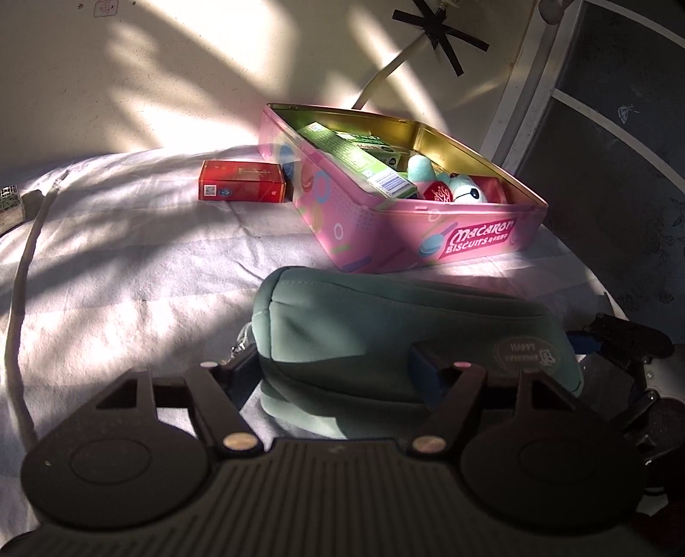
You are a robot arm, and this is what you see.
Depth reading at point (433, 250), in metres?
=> about 0.286 meters
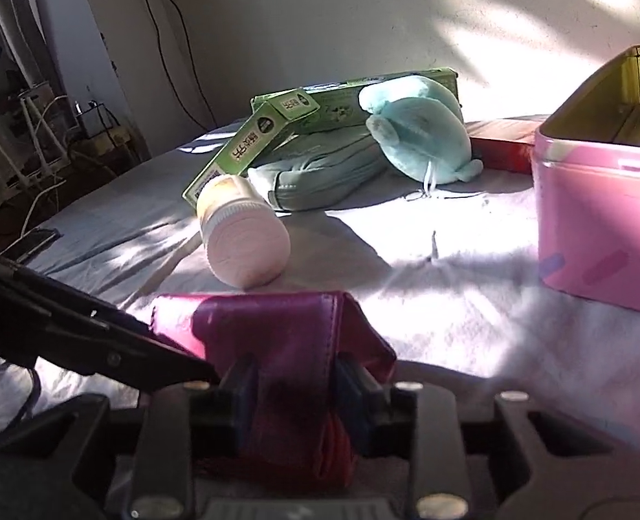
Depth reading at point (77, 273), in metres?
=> about 0.425 meters
